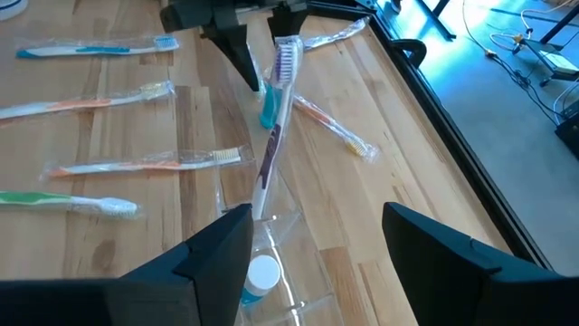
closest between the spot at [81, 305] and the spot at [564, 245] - The spot at [81, 305]
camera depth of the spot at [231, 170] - 34.1 centimeters
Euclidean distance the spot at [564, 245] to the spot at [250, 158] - 219.3 centimeters
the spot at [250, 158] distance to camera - 35.8 centimeters
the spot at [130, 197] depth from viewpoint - 29.3 centimeters
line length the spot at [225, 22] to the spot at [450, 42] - 312.9 centimeters
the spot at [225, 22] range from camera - 27.2 centimeters
